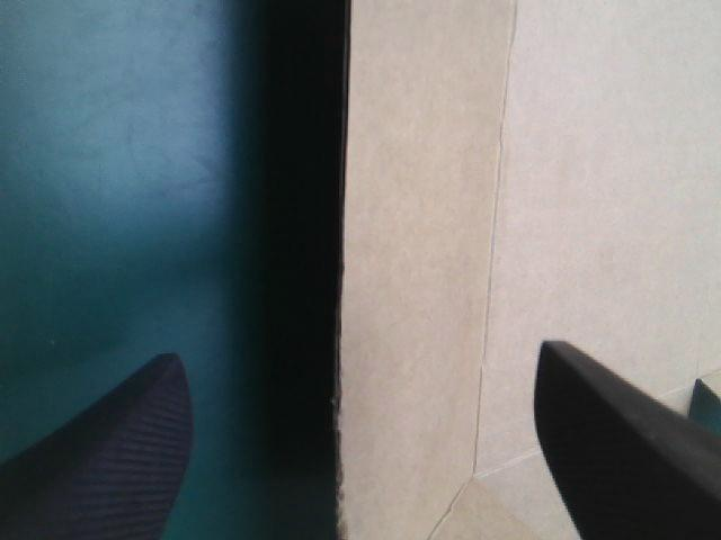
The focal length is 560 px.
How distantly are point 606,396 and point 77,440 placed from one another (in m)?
0.08

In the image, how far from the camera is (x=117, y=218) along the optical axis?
0.15 m

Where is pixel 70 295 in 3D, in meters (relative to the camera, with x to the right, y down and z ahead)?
(-0.073, 0.014, 0.144)

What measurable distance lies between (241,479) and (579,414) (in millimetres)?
119

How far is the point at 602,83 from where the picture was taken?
241 millimetres

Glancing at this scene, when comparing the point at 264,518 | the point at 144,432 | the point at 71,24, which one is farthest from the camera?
the point at 264,518

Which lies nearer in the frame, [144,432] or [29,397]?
[144,432]

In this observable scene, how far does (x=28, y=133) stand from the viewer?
0.439ft

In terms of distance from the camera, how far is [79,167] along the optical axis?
0.14 meters

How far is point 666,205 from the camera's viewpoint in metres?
0.28

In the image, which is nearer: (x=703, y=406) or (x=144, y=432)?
(x=144, y=432)

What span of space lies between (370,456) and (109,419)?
0.09 m

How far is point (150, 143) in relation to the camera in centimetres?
14.8

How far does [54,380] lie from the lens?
0.475ft

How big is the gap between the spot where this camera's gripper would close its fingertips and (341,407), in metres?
0.03

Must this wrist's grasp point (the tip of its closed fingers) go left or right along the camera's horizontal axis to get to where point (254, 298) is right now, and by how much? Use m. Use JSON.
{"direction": "left", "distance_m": 0.033}

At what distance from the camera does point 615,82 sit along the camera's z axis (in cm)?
24.5

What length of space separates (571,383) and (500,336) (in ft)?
0.44

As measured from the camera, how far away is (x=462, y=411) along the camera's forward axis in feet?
0.71

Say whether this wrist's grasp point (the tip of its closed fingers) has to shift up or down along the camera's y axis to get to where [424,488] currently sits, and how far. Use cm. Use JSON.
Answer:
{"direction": "down", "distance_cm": 5.4}

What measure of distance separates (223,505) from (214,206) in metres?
0.09

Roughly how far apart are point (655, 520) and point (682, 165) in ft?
0.83

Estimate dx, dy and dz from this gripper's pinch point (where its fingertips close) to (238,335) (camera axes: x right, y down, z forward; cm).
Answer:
(-3.7, -0.3, 5.0)

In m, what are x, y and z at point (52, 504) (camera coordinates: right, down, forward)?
(-0.037, 0.032, 0.069)

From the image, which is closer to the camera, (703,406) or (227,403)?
(227,403)

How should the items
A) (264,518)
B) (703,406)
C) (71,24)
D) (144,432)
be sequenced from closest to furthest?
(144,432)
(71,24)
(264,518)
(703,406)

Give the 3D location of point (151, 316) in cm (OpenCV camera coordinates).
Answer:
(-5.7, 2.1, 15.5)
